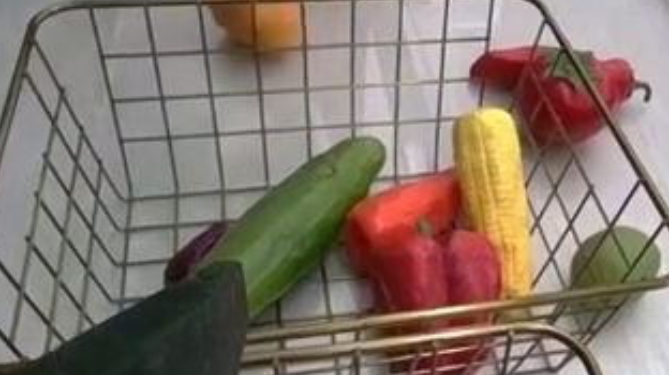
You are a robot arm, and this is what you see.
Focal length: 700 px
Taking depth into account, what's the distance between the spot at pixel (389, 63) and the spot at pixel (288, 296)? Spell it out.
Answer:
Twenty-three centimetres
What distance is the spot at pixel (262, 33) from the camera at? Spell it out.
Answer:
Fifty-three centimetres
Estimate how far from the lens the spot at pixel (432, 86) is. Spell it out.
Answer:
Fifty-three centimetres
Range to the spot at pixel (247, 63)? Spell it out.
Answer:
Fifty-five centimetres
The spot at pixel (432, 86) to the spot at pixel (395, 301), how far? Spell it out.
Answer:
Twenty-three centimetres
